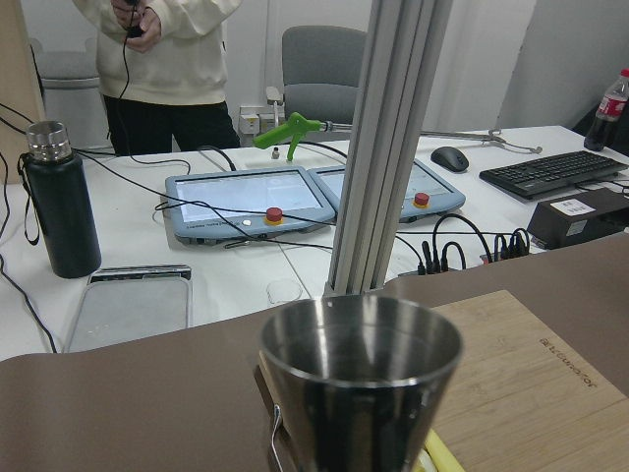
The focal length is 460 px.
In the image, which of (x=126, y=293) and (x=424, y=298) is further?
(x=126, y=293)

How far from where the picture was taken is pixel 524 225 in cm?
96.1

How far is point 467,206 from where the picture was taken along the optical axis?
1.009m

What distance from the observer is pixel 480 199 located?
104.9 centimetres

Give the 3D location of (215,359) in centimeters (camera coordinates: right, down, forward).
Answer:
(-10.0, 12.2, 46.2)

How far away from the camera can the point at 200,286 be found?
710 mm

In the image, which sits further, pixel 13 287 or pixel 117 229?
pixel 117 229

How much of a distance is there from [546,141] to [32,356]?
4.818 feet

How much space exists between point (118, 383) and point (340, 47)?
1.957 metres

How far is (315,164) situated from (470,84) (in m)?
1.595

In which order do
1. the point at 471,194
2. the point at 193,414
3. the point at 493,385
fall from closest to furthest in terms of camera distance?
1. the point at 193,414
2. the point at 493,385
3. the point at 471,194

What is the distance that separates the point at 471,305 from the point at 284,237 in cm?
39.4

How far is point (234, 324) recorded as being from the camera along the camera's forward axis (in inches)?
19.83

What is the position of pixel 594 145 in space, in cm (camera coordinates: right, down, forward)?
(86.0, -28.9, 140.5)

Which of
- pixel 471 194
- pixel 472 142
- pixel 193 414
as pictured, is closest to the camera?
pixel 193 414

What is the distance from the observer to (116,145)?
4.535ft

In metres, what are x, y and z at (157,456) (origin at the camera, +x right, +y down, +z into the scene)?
(-0.129, 0.179, 0.375)

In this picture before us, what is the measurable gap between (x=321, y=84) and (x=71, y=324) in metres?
1.790

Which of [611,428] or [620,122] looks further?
[620,122]

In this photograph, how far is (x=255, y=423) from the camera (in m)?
0.409

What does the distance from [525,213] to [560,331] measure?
51.6cm

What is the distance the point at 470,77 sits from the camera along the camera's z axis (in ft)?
7.649

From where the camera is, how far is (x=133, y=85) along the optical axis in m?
1.251
